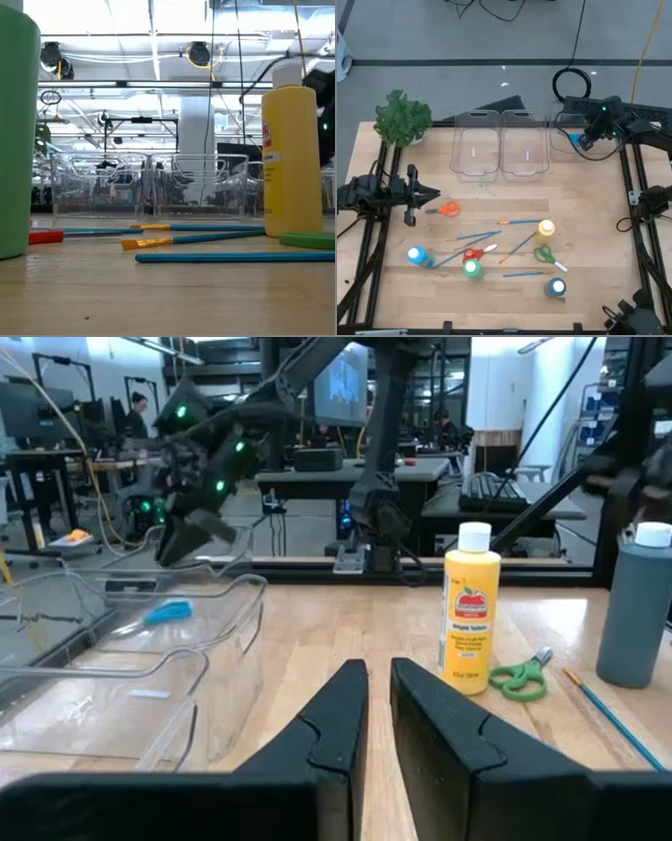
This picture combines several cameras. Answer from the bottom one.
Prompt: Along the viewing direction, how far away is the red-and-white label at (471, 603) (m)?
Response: 0.407 metres.

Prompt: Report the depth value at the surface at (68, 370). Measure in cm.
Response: 443.9 centimetres.

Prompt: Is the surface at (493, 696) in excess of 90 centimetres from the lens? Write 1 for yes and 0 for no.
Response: 0

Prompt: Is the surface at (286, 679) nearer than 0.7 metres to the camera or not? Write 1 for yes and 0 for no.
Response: 1

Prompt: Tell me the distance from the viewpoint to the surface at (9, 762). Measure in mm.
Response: 359 millimetres.

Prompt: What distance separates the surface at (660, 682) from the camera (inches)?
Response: 18.2 inches.

